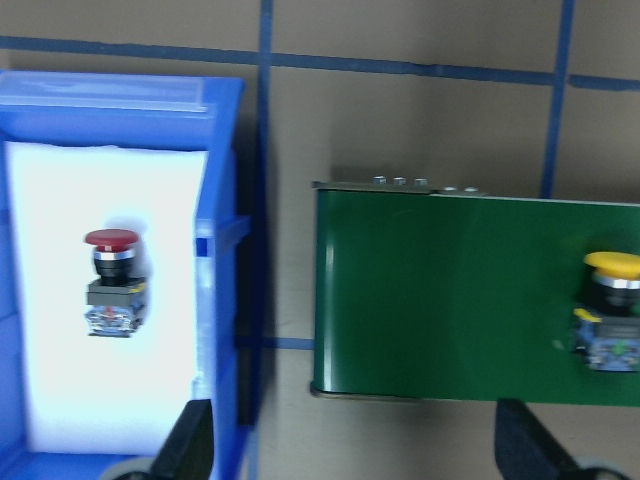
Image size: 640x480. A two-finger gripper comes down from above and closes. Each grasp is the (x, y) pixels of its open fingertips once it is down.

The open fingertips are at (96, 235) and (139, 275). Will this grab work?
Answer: No

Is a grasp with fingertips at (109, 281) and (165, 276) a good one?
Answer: No

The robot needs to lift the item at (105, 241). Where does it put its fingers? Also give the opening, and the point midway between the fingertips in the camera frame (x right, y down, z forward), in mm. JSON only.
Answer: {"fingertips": [[84, 283], [158, 281]], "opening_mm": 59, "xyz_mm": [-165, 33, 372]}

